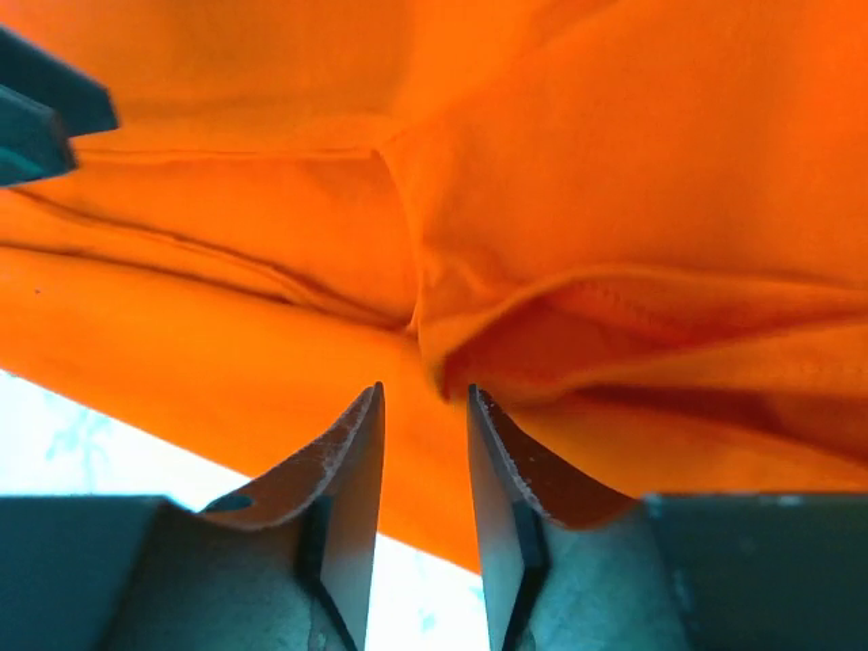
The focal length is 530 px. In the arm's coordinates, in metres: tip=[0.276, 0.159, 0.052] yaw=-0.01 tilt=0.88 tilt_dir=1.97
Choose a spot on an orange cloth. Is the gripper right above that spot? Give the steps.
Orange cloth: pixel (589, 209)
Spot straight below the gripper: (440, 393)
Error right in the image ≈ 0.040 m
Error up in the image ≈ 0.053 m
Image right, in the arm's axes = (cos(yaw), sin(yaw)) = (cos(-0.01), sin(-0.01)) = (1.000, -0.010)
Image up, in the arm's axes = (-sin(yaw), cos(yaw)) = (0.010, 1.000)
Move = error right × image right + error up × image up = 0.040 × (1.000, -0.010) + 0.053 × (0.010, 1.000) = (0.041, 0.053) m
Goal = tip + move = (0.276, 0.159) + (0.041, 0.053) = (0.317, 0.212) m
Length of the move = √(0.041² + 0.053²) = 0.067 m
Lined up (within 0.02 m)? 0.067 ≥ 0.02, so no
